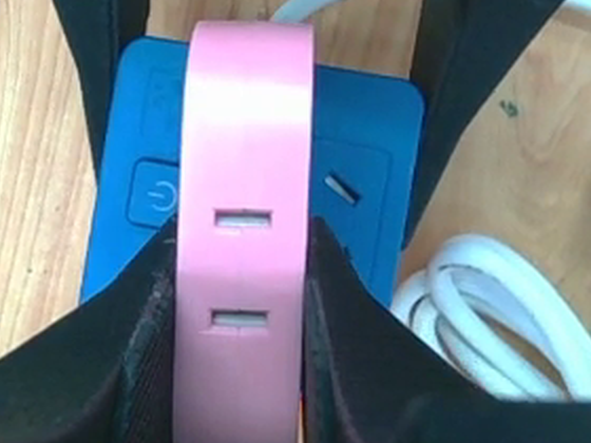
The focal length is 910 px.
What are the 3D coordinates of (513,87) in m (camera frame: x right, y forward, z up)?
(0.064, 0.265, 0.040)

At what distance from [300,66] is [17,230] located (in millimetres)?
171

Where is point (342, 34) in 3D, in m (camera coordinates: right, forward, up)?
(0.014, 0.263, 0.055)

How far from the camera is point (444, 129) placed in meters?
0.175

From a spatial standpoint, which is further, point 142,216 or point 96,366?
point 142,216

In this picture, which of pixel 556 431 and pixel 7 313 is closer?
pixel 556 431

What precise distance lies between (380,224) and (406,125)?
0.019 metres

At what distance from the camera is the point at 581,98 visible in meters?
0.266

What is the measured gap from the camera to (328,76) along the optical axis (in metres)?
0.169

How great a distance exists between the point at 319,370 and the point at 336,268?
1.24 inches

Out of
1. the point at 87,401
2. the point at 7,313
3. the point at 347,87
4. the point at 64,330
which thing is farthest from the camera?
the point at 7,313

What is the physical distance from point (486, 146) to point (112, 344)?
0.192 m

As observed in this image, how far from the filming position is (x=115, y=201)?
6.74 inches

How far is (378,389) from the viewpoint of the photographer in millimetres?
81

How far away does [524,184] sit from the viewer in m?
0.269

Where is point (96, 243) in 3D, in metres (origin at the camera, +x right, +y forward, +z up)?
(-0.038, 0.172, -0.004)

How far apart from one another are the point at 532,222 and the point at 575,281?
2.2 cm

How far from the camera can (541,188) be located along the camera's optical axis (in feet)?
0.883

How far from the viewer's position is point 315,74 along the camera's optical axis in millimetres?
168

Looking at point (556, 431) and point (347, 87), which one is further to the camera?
point (347, 87)

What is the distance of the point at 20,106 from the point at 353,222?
0.439 feet

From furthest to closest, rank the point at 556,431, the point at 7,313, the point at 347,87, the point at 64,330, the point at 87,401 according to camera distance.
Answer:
the point at 7,313 > the point at 347,87 > the point at 64,330 > the point at 87,401 > the point at 556,431

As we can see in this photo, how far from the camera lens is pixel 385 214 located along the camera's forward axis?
0.170 meters
